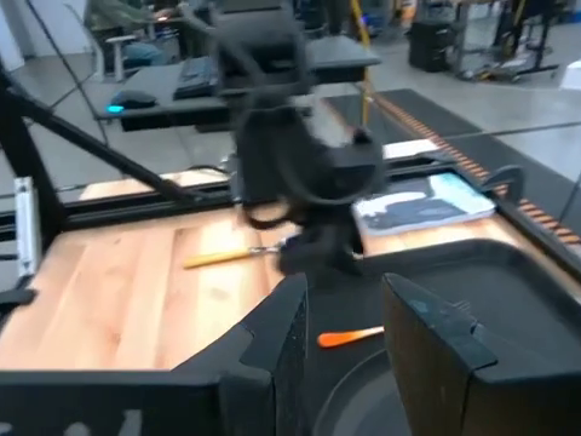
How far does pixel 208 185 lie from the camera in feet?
2.495

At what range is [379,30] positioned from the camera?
19.207 feet

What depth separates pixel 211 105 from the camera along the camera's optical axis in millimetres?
1067

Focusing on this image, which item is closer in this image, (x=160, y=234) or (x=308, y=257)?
(x=308, y=257)

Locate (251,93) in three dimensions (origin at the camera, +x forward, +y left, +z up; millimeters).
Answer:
(313, 31, 99)

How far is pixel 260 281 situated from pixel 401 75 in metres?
5.092

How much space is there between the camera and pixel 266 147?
29.5 cm

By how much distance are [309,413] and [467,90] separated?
4.667 metres

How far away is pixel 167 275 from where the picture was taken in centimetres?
56.5

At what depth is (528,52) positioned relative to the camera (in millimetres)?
4687

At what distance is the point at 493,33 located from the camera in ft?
16.004

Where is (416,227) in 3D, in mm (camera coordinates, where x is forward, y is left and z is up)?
(608, -200, -14)

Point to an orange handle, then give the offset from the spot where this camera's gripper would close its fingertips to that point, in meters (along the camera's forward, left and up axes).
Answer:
[351,336], offset (0.339, -0.055, -0.117)

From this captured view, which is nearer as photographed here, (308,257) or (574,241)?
(308,257)

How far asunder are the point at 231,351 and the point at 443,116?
3.965m

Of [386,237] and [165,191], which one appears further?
[165,191]

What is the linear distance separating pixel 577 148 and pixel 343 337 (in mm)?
3340

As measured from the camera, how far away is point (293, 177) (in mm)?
307
